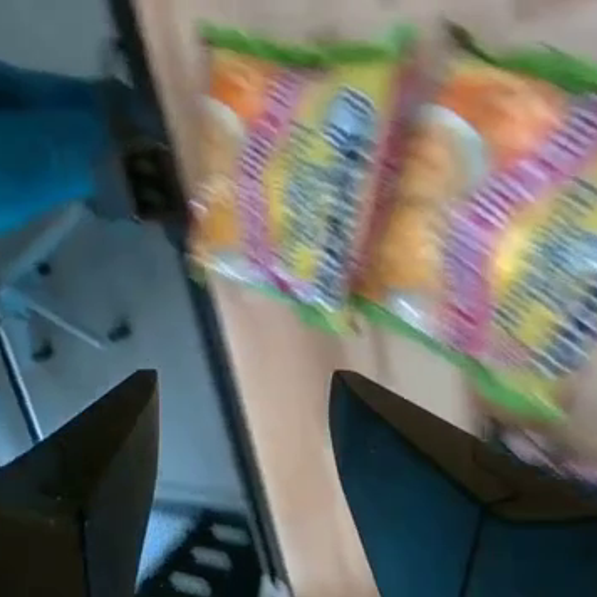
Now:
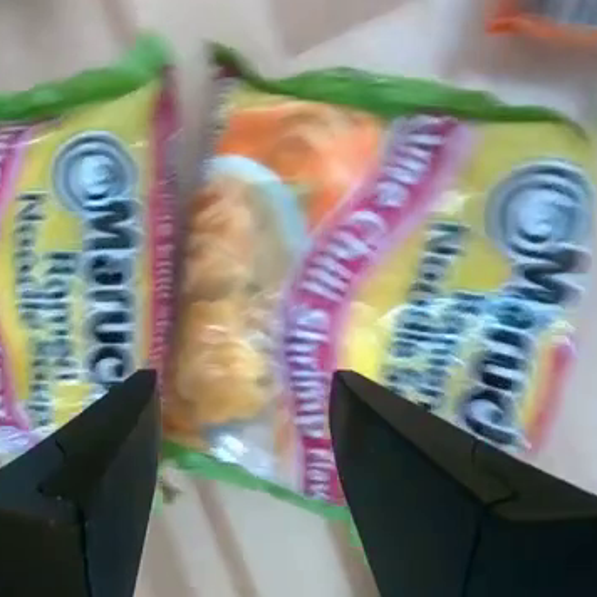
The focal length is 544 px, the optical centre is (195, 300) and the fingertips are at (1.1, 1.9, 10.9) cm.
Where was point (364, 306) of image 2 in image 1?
[514, 230]
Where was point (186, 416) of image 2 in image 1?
[376, 281]
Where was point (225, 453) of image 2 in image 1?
[397, 310]
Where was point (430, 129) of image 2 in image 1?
[596, 107]
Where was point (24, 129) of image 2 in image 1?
[303, 77]
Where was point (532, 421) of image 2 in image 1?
out of view
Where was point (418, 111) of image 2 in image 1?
[593, 91]
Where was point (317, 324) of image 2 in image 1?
[479, 237]
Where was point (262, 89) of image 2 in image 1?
[481, 59]
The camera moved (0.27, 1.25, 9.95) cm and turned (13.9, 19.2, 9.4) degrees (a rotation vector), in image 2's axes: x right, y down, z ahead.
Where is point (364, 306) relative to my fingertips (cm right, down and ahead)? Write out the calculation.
Match in image 1: (514, 230)
Lens distortion: small
With the camera's turn undone = (514, 230) rotated by (-13.9, -19.2, -9.4) degrees = (298, 333)
Parallax in x = 298 - 364 = -66 px
Pixels from centre = 298 - 195 = 103 px
Depth = (focal length · move right - pixels from centre · move ahead) / parallax = (544 · 0.27 - 103 · 9.95) / (-66) = (146.88 - 1024.85) / (-66) = -877.97 / (-66) = 13.3 cm
Right of the camera = (x - centre x) · depth / focal length = (364 - 195) · 13.3 / 544 = 4.1 cm
Down from the camera = (y - centre y) · depth / focal length = (306 - 300) · 13.3 / 544 = 0.1 cm
Offset = (right, down, depth) - fingertips = (4.1, 0.1, 13.3) - (1.1, 1.9, 10.9) = (3.0, -1.8, 2.4) cm
Between the fingers? no
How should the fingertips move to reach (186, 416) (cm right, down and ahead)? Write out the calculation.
Match in image 1: (376, 281)
Lens distortion: small
With the camera's turn undone = (376, 281) rotated by (-13.9, -19.2, -9.4) degrees = (194, 399)
Parallax in y = 399 - 416 = -17 px
Pixels from centre = 399 - 300 = 99 px
Depth = (focal length · move down - pixels from centre · move ahead) / parallax = (544 · 1.25 - 99 · 9.95) / (-17) = (680 - 985.05) / (-17) = -305.05 / (-17) = 17.9 cm
Right of the camera = (x - centre x) · depth / focal length = (186 - 195) · 17.9 / 544 = -0.3 cm
Down from the camera = (y - centre y) · depth / focal length = (416 - 300) · 17.9 / 544 = 3.8 cm
Offset = (right, down, depth) - fingertips = (-0.3, 3.8, 17.9) - (1.1, 1.9, 10.9) = (-1.4, 1.9, 7.0) cm
Between the fingers? no
